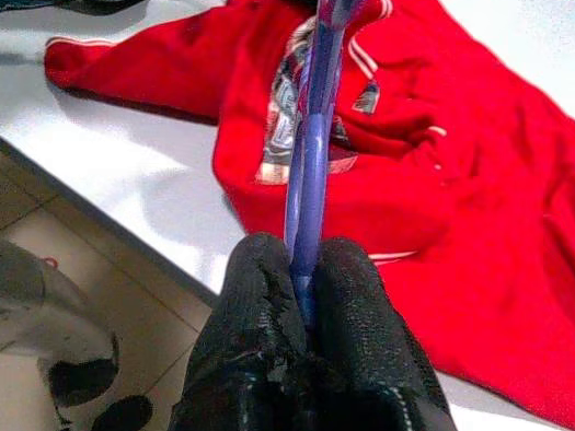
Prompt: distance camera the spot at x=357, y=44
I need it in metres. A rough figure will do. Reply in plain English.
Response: The range from the camera to the spot at x=357, y=44 is 0.39 metres.

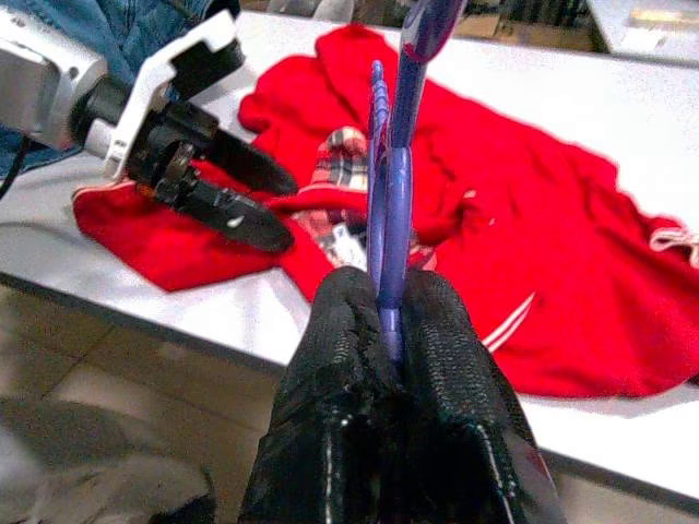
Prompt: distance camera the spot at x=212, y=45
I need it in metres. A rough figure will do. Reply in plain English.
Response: The range from the camera to the spot at x=212, y=45 is 0.25 metres.

